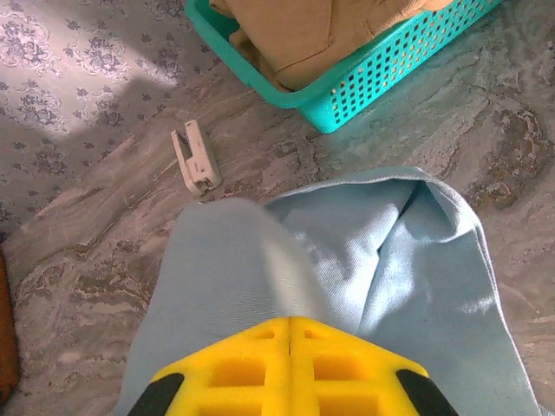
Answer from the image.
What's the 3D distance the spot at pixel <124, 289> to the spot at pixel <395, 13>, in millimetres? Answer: 391
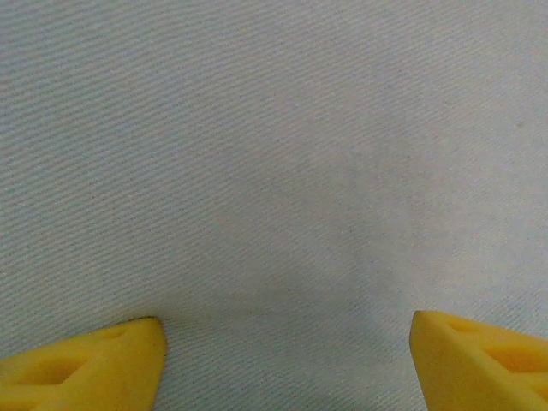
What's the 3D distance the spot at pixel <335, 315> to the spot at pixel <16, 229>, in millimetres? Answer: 92
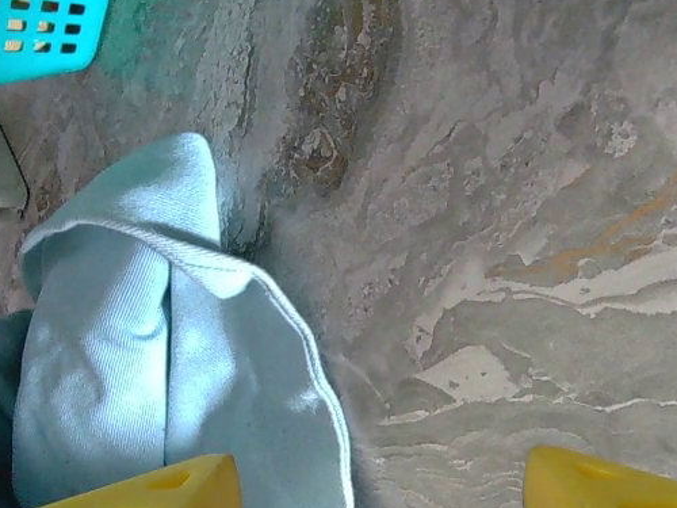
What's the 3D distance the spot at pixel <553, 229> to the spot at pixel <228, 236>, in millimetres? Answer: 152
